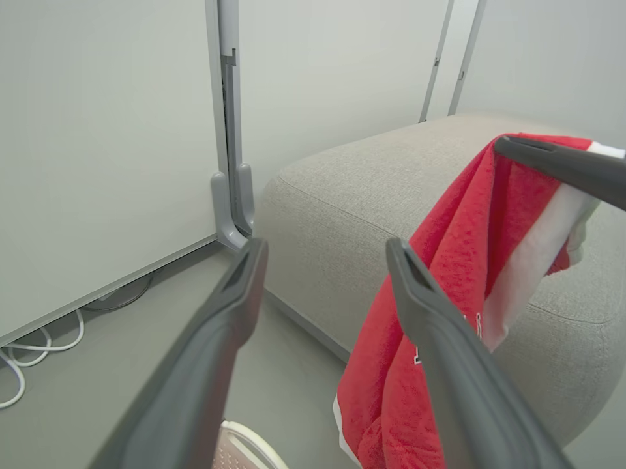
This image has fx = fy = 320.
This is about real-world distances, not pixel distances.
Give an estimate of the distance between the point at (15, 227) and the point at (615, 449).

104.7cm.

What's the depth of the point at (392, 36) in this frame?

104.9cm.

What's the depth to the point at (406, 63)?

118.7cm.

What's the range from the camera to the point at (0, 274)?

51.4cm.

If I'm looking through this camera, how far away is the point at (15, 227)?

50.5cm.

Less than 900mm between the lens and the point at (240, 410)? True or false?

True.

